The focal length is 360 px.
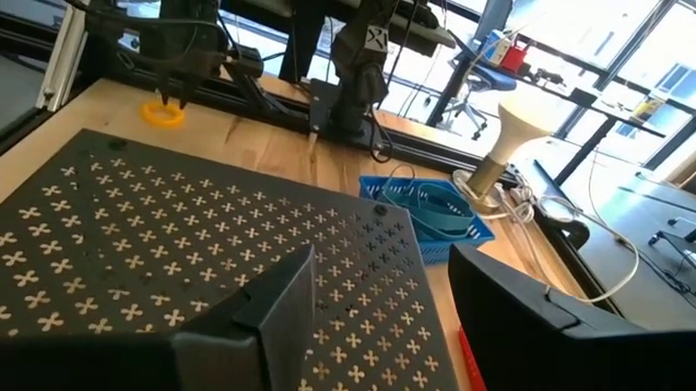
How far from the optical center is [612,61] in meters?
3.33

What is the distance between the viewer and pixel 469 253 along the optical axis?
95mm

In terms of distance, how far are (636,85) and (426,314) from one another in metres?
4.45

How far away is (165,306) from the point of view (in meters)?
0.15

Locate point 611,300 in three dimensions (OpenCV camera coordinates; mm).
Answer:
(376, 151, 493)

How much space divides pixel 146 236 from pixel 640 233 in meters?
3.89

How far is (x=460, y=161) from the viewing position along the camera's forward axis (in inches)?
27.66

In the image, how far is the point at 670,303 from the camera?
2392mm

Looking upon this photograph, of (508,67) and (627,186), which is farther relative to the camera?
(627,186)

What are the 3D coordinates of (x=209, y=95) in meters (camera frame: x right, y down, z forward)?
(-0.204, -0.148, 0.526)

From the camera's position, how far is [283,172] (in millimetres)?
480

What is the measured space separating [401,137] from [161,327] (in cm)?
58.3

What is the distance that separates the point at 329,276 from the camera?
186 millimetres

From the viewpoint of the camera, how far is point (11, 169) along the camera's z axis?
1.094ft

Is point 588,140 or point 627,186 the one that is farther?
point 627,186

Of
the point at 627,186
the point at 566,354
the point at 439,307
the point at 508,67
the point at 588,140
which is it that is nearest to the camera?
the point at 566,354

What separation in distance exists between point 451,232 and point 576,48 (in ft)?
12.48
